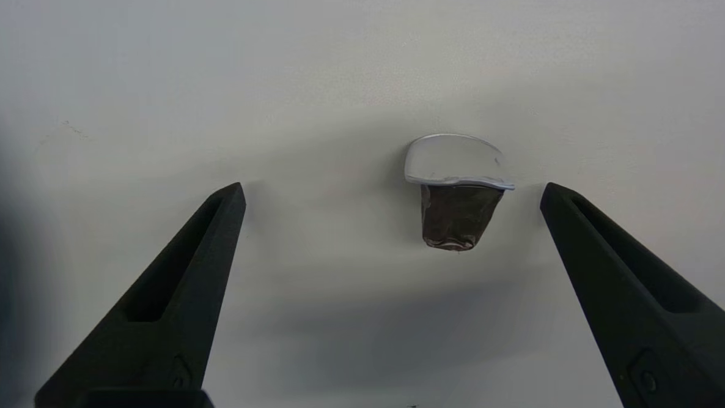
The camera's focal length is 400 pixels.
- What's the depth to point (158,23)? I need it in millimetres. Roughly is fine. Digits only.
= 126
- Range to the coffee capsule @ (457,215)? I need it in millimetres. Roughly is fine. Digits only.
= 106
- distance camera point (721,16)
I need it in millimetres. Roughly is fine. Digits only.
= 117
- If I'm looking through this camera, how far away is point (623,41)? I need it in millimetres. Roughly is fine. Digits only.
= 120
